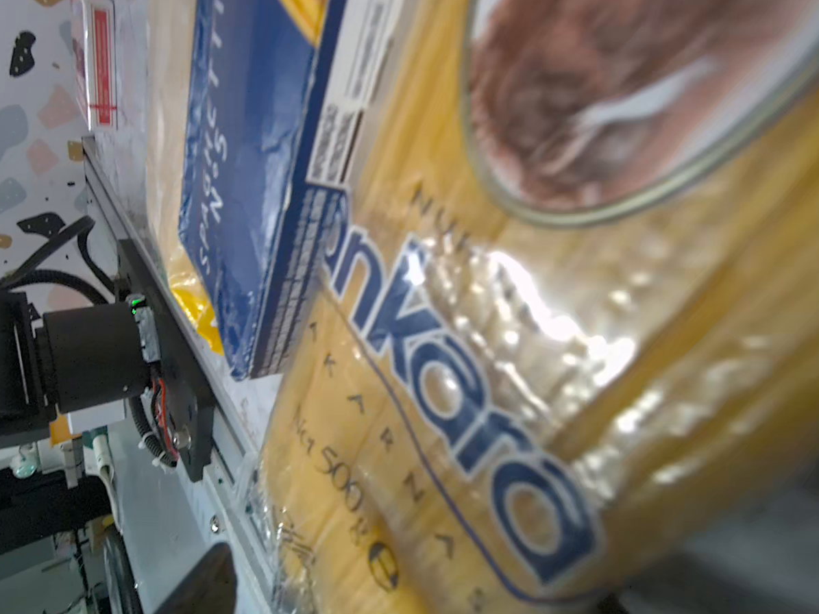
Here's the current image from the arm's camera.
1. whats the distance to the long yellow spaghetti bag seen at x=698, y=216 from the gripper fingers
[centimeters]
8.2 cm
